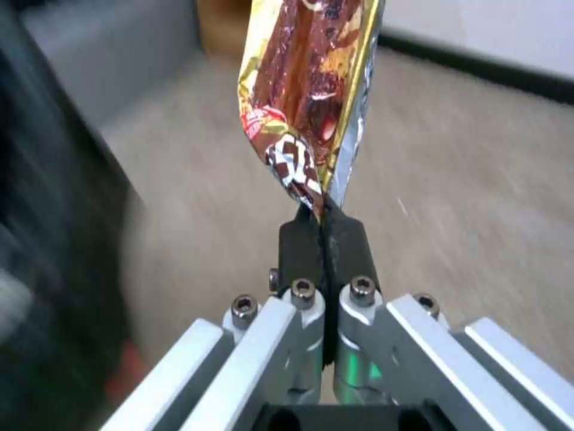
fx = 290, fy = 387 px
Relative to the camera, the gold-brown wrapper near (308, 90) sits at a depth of 13.3 cm.
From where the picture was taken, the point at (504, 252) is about 48.8 cm away.
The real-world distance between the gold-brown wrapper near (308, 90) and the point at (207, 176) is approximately 47.4 cm.
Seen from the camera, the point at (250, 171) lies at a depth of 58.5 cm.
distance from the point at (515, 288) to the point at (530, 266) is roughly 5.2 cm
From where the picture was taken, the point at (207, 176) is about 57.6 cm away.
